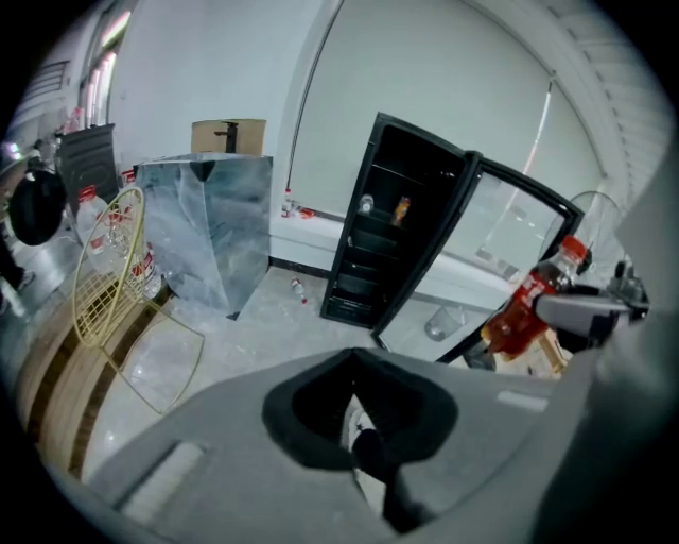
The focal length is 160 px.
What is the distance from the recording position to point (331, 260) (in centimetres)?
111.0

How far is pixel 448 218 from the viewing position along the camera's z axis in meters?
0.501

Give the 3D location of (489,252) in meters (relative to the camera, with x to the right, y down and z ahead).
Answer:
(1.277, -0.146, 1.155)

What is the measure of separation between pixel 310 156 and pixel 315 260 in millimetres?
695

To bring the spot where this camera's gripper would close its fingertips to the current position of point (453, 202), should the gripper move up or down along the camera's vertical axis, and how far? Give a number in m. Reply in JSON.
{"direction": "up", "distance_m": 0.282}

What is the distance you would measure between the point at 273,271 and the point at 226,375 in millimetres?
733

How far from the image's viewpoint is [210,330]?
0.666 m

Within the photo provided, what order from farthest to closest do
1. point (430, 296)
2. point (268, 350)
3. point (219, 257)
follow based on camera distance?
point (430, 296), point (268, 350), point (219, 257)

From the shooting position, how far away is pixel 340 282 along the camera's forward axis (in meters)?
0.940

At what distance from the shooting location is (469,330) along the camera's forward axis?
118.1cm

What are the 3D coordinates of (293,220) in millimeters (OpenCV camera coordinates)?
(-358, -326, 1031)

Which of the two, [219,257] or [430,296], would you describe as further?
[430,296]

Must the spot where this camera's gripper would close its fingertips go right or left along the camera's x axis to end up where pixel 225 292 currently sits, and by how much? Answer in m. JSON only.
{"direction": "left", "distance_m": 0.565}

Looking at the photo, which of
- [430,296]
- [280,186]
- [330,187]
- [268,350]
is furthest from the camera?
[430,296]

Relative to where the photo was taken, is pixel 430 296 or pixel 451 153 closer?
pixel 451 153

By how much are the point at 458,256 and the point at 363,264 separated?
859mm

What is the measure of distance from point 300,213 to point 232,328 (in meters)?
0.868

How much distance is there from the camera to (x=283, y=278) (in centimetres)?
109.0

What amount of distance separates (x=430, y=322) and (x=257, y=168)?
1437 millimetres

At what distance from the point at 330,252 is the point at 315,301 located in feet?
1.110

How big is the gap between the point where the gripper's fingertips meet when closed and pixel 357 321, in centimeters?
87.4

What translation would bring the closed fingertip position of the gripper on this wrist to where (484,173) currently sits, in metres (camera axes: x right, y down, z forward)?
(0.446, -0.367, 0.276)

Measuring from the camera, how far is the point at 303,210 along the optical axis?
1133 mm

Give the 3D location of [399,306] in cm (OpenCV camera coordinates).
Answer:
(25.6, 18.3, 74.7)

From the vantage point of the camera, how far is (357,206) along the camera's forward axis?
568mm

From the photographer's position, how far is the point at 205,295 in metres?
0.667

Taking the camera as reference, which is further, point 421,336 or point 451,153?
point 421,336
